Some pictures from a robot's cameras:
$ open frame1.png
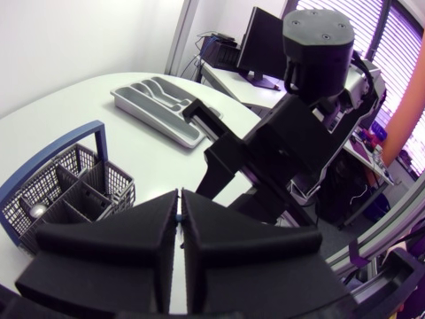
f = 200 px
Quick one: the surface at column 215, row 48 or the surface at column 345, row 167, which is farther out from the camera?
The surface at column 345, row 167
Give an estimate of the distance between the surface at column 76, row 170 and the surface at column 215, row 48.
1290 millimetres
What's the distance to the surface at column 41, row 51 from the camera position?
432 millimetres
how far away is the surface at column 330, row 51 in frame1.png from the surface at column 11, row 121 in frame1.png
782 millimetres
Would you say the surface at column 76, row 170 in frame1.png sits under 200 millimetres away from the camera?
No
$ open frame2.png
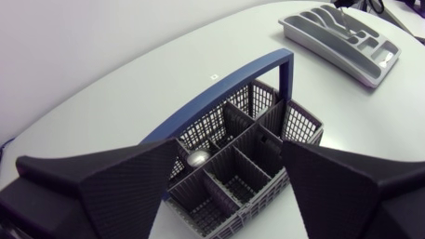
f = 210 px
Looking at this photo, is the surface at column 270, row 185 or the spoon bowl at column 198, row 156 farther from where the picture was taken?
The spoon bowl at column 198, row 156
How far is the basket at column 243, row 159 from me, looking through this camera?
270 millimetres
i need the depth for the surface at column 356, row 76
443 millimetres
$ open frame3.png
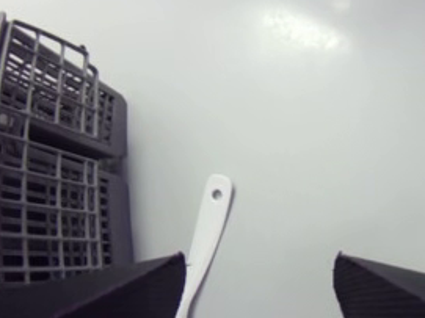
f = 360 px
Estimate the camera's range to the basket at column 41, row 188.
178 millimetres
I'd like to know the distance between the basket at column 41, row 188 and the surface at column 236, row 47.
148 millimetres
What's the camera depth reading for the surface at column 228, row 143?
213 millimetres
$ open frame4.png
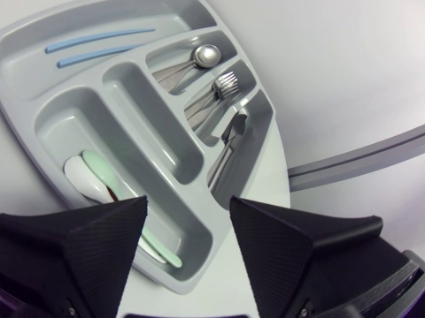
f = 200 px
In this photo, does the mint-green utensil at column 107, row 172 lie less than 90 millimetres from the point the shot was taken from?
No
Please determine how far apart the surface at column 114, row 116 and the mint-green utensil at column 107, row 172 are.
48 millimetres
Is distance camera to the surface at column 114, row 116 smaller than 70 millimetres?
No
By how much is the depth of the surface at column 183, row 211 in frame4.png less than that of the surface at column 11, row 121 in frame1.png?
219 millimetres
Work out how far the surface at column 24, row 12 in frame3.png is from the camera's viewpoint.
362 millimetres
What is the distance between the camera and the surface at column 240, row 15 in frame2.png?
743 millimetres
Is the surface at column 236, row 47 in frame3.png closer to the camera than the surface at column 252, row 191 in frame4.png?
Yes
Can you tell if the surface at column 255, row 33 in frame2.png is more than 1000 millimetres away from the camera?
No
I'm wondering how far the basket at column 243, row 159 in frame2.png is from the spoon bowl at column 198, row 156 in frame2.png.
58 millimetres
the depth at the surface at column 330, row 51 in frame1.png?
100 millimetres
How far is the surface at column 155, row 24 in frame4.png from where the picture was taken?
260 millimetres
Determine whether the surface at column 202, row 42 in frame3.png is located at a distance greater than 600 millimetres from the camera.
No
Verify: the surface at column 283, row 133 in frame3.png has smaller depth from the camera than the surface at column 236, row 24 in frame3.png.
Yes
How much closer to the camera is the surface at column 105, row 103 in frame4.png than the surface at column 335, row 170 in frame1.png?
1725 millimetres
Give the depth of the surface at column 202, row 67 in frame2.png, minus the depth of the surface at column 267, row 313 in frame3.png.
383 millimetres
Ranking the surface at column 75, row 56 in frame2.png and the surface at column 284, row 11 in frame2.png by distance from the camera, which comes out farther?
The surface at column 284, row 11 in frame2.png
